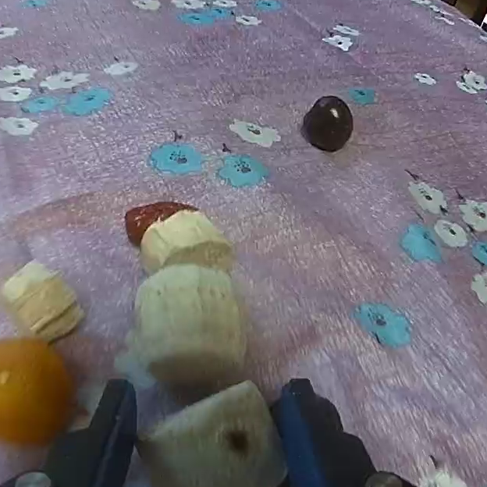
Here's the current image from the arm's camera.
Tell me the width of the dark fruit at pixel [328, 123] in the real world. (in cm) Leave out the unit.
2.5
